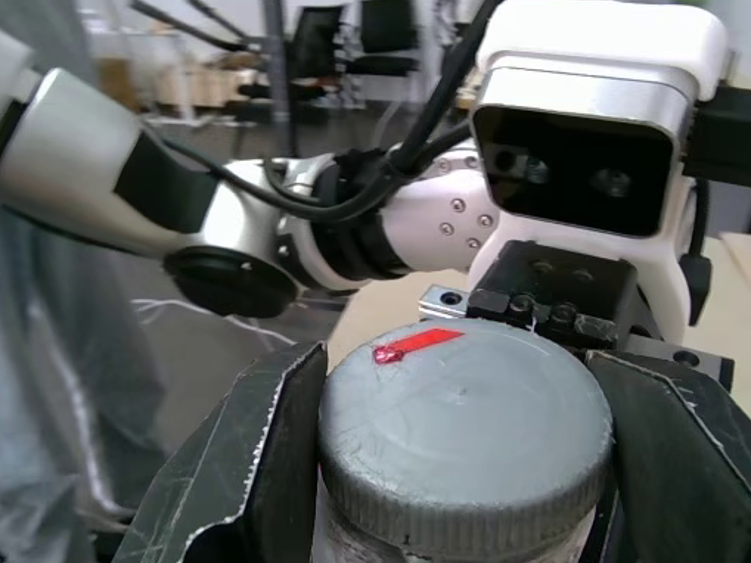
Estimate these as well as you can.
Prompt: Range to the lid at (465, 451) in centimetres? Number only.
Response: 8.0

Prompt: How wide must the gripper open to fit around the lid at (465, 451) in centimetres? Number only.
Response: 4.1

